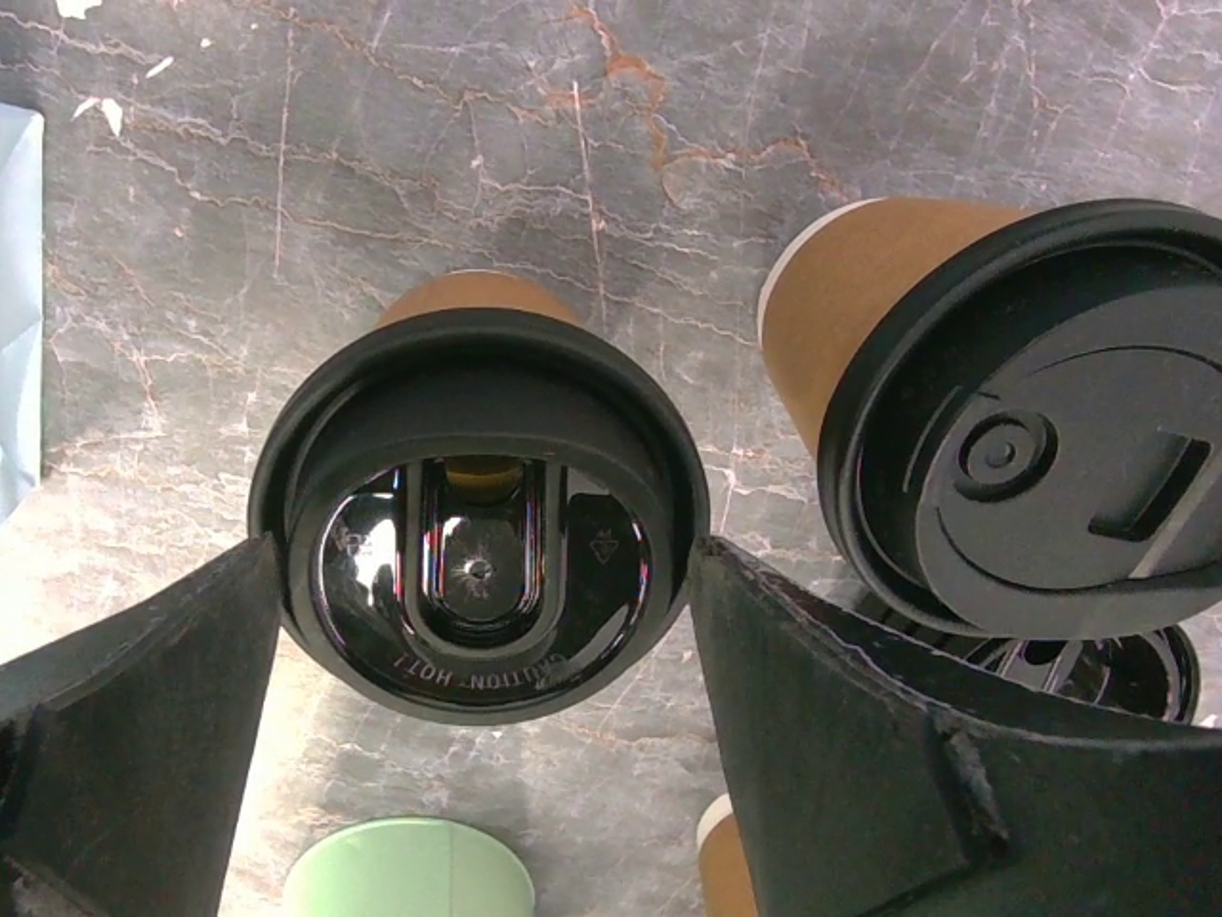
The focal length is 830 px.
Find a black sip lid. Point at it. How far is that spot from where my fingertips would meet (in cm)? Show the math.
Where the fingertips would meet: pixel (483, 554), depth ≈ 15.0 cm
Black sip lid: pixel (1060, 457), depth ≈ 14.2 cm
Ahead = object depth - fingertip depth = 14.2 - 15.0 = -0.8 cm
Right of the fingertips ≈ 10.0 cm
Down from the fingertips ≈ -1.7 cm
Straight-line distance = √(ahead² + right² + down²) = √((-0.8)² + 10.0² + (-1.7)²) = 10.2 cm
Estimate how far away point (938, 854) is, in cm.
6.7
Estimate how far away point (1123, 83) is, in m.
0.211
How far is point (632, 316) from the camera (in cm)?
23.5
